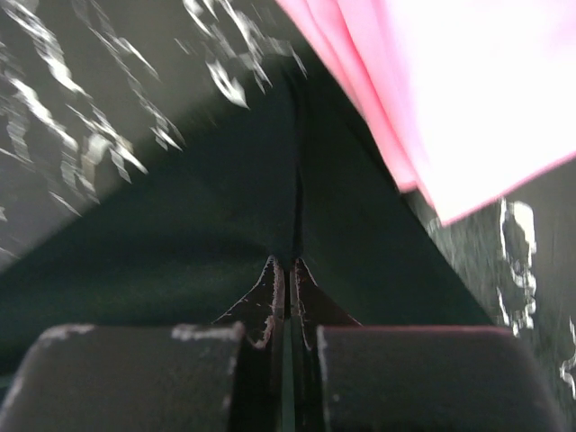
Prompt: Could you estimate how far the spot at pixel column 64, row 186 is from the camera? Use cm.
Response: From where the picture was taken, the spot at pixel column 64, row 186 is about 26.3 cm away.

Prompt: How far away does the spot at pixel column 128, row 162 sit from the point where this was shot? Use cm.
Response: From the viewpoint of this photo, the spot at pixel column 128, row 162 is 24.5 cm away.

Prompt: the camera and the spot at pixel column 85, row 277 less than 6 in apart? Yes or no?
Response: no

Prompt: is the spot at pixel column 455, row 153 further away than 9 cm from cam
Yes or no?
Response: yes

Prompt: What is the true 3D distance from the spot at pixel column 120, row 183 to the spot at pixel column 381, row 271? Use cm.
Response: The 3D distance between the spot at pixel column 120, row 183 and the spot at pixel column 381, row 271 comes to 19.3 cm.

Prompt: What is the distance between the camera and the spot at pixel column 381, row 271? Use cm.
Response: From where the picture was taken, the spot at pixel column 381, row 271 is about 23.5 cm away.

